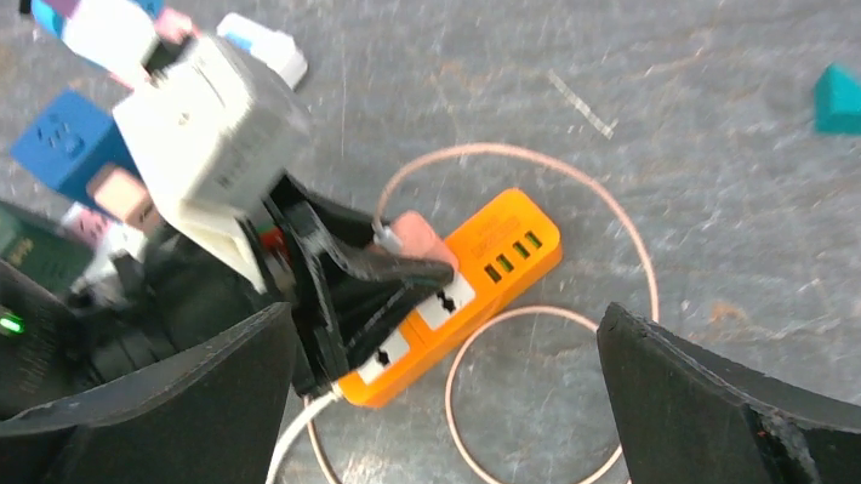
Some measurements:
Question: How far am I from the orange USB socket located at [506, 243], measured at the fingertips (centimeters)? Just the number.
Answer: 16.7

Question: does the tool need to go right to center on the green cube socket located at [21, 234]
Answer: nope

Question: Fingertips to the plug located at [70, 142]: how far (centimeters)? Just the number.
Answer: 31.6

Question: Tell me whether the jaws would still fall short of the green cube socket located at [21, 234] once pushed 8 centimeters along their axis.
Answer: yep

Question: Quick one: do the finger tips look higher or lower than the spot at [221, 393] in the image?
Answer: higher

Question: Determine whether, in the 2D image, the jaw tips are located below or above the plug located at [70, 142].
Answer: below

